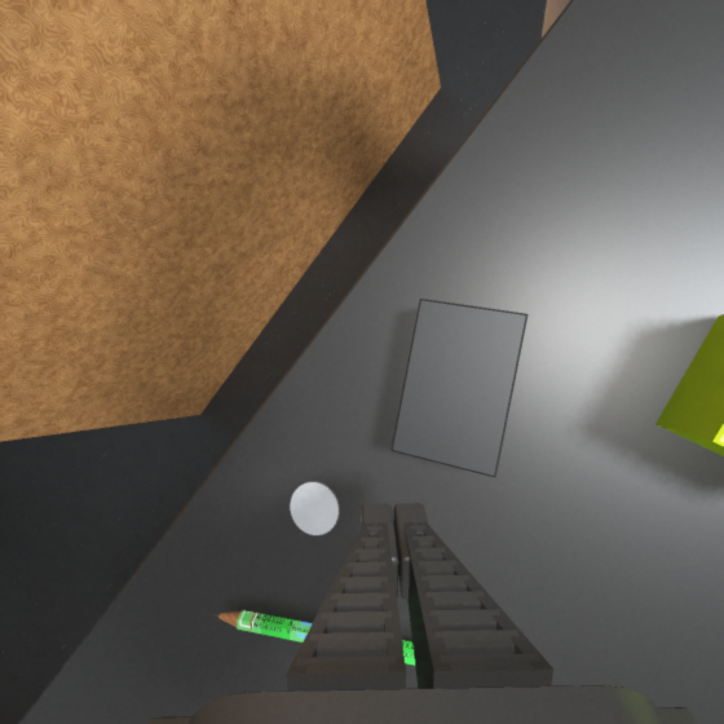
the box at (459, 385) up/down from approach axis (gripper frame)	up: 3.5 cm
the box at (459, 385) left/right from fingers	right: 2.8 cm
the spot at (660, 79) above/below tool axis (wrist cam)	up: 15.0 cm
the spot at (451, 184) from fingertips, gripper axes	right: 3.1 cm; up: 11.4 cm; forward: 8.3 cm
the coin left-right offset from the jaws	left: 3.2 cm
